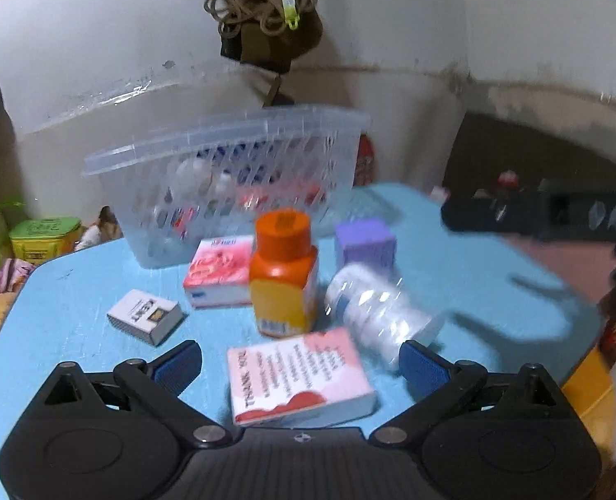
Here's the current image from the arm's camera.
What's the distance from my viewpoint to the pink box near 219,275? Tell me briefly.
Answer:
It's about 8.7 inches away.
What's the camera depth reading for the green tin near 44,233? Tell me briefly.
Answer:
28.3 inches, roughly.
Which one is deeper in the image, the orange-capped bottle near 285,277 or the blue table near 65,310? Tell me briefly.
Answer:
the blue table
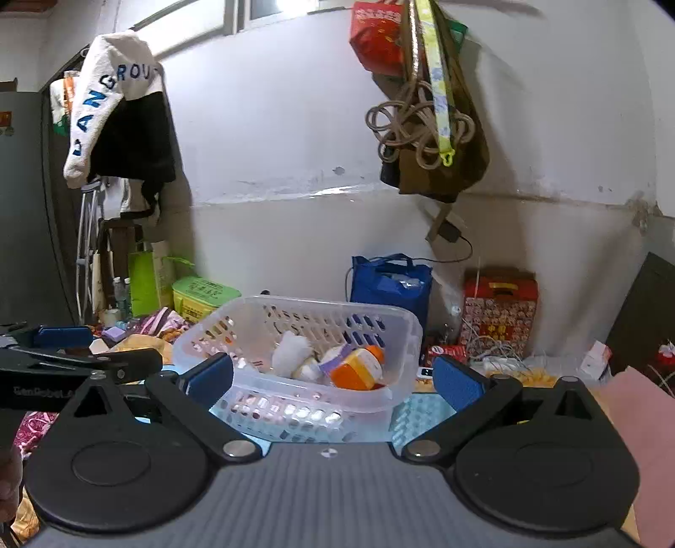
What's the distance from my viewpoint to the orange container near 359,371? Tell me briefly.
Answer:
It's about 14.6 inches away.
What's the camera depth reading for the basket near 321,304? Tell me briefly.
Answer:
17.5 inches, roughly.
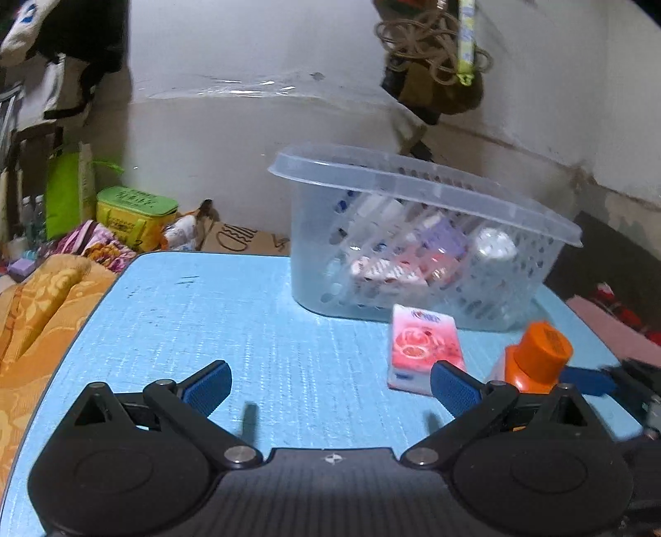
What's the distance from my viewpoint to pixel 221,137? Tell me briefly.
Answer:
It's about 32.2 inches away.
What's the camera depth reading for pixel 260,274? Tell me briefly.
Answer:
12.0 inches, roughly.
